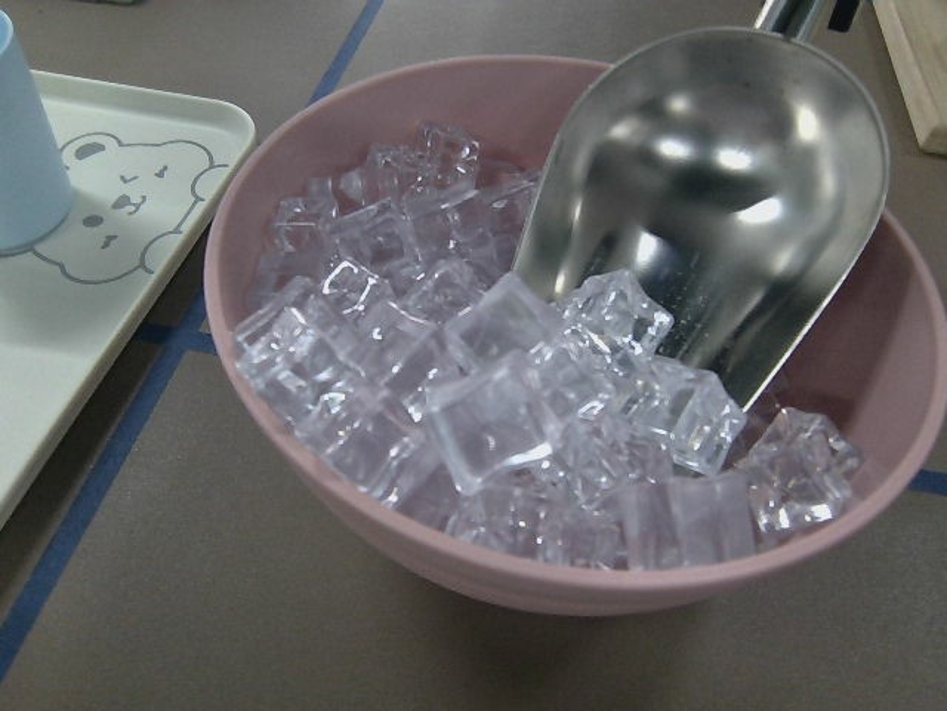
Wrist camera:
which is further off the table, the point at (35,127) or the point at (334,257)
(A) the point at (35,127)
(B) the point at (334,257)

B

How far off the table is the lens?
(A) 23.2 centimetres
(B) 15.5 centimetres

A

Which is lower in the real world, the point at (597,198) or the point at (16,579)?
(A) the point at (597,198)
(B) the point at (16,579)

B

